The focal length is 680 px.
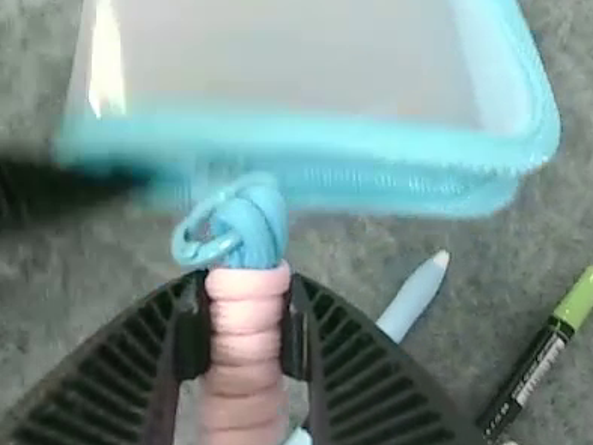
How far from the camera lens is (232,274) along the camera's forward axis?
133mm

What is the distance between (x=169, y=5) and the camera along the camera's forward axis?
25.0 cm

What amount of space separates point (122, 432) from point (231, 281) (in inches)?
1.74

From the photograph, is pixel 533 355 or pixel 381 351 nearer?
pixel 381 351

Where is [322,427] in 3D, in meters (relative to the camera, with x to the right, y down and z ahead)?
(0.004, 0.028, 0.096)

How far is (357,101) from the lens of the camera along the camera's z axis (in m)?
0.246

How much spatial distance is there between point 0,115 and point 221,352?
16.5 cm

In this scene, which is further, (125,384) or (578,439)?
(578,439)

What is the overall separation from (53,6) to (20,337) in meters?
0.124

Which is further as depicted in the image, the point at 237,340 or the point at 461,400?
the point at 461,400

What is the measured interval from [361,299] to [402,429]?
162 millimetres

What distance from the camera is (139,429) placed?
93mm

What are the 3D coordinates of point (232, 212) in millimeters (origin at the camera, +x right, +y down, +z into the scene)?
(-13, -2, 135)

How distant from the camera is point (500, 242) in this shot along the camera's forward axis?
263mm

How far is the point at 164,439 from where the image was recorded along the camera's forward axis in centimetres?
10.4

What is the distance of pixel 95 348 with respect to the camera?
10.7cm

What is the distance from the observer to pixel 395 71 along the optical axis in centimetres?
25.0

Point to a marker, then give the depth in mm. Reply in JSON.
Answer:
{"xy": [544, 351], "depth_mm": 251}
